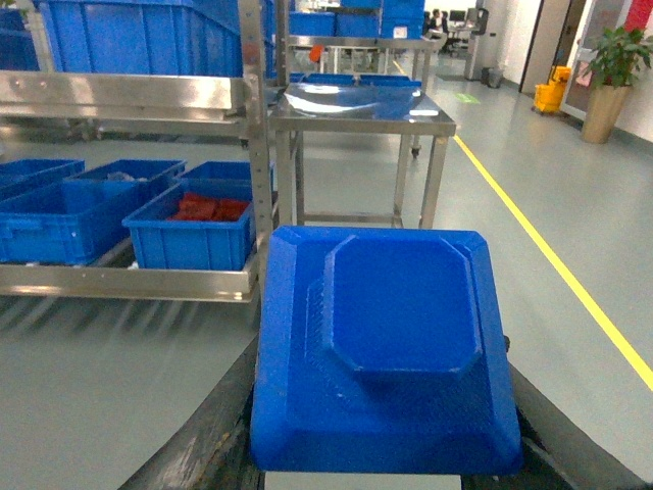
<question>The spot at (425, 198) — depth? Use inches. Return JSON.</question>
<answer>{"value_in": 51.7}</answer>
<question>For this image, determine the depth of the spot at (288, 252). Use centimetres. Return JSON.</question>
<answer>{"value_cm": 7.4}</answer>
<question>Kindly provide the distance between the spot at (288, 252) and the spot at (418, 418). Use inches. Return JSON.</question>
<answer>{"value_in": 1.4}</answer>
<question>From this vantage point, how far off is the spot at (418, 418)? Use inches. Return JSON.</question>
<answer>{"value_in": 2.5}</answer>
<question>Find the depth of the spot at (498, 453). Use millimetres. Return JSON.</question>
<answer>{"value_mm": 65}</answer>
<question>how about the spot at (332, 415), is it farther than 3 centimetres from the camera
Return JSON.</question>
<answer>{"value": true}</answer>
